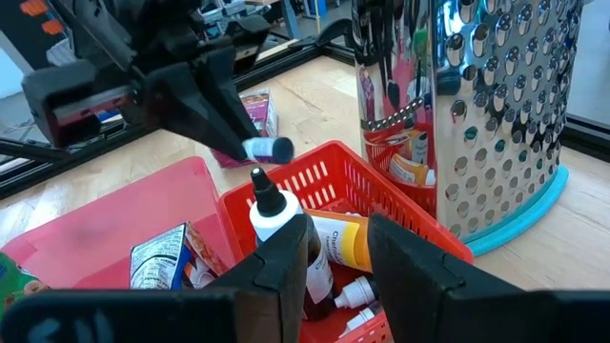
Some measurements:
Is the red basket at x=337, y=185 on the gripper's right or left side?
right

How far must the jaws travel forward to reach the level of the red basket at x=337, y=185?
about 15.7 centimeters

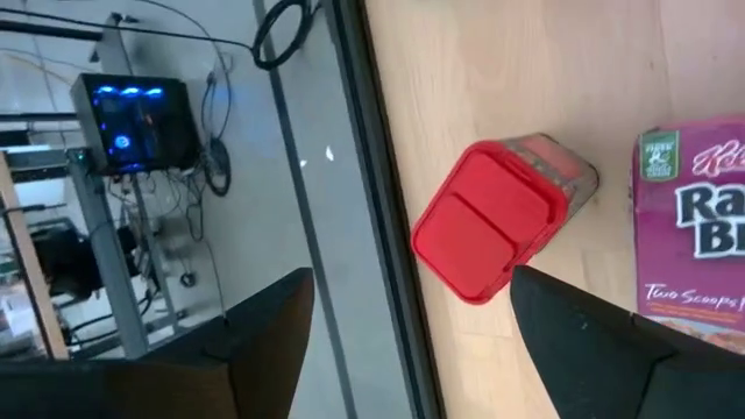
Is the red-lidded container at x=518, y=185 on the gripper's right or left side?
right

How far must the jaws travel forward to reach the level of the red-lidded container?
about 4.5 centimeters

